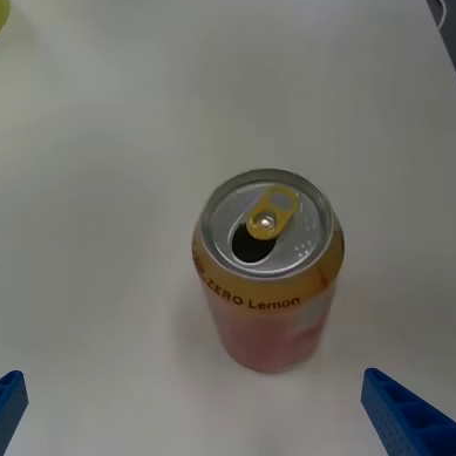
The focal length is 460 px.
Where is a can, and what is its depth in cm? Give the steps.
Pixel: (267, 272)
Endpoints: (205, 292), (344, 244)
Apparent size = √((344 − 205)² + (292 − 244)²) = 147 px
True size ≈ 6.2 cm
Depth = focal length × true size ÷ apparent size = 460 × 6.2 ÷ 147 = 19.4 cm
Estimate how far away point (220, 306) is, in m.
0.20
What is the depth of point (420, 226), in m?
0.31
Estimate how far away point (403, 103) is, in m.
0.37
